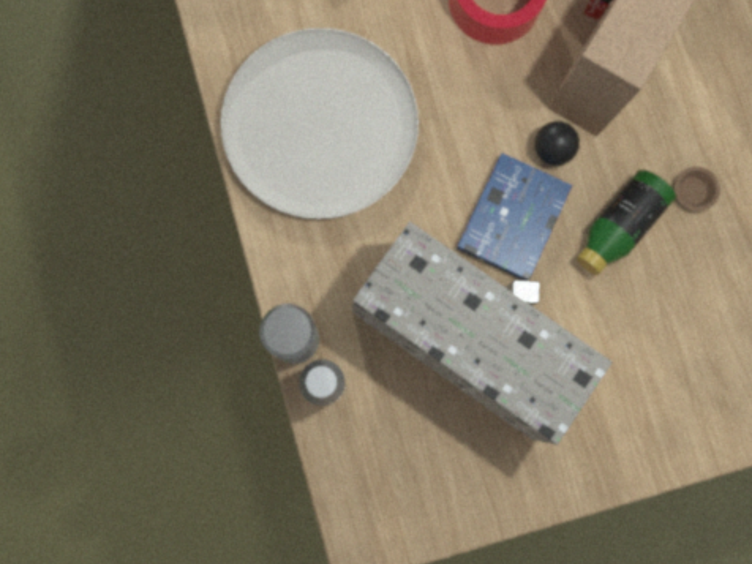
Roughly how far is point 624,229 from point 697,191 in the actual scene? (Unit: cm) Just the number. 12.1
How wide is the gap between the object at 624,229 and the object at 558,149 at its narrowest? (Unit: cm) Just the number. 6.2
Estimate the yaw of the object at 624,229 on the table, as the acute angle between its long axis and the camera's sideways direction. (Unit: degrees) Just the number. 49
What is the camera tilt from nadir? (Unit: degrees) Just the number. 8
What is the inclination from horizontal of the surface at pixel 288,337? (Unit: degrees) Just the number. 0
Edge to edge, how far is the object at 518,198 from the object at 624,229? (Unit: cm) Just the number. 3.6
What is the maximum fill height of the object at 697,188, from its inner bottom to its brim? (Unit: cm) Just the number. 1.1
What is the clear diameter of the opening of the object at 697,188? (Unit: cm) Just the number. 4.1
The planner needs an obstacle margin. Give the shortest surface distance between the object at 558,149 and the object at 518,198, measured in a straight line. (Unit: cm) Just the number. 0.9
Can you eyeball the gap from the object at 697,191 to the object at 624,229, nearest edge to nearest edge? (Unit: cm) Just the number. 1.0
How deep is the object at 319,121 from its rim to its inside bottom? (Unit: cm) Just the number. 1.2
